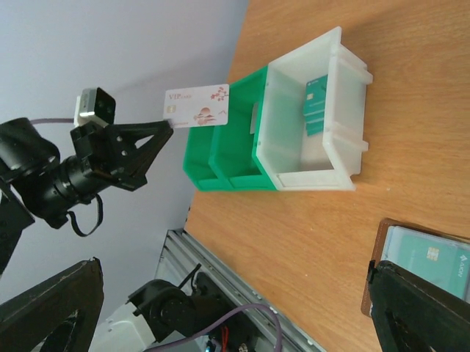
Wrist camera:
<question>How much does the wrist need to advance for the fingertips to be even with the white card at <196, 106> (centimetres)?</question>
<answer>Around 28.5 centimetres.</answer>
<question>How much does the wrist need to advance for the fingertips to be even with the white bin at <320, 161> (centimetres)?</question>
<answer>Around 29.9 centimetres.</answer>
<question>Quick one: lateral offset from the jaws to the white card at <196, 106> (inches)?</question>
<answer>1.9 inches left.</answer>
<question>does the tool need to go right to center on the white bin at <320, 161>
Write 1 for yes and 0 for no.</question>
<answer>1</answer>
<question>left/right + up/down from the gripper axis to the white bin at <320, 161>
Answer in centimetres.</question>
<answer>11.8 centimetres right and 8.8 centimetres down.</answer>
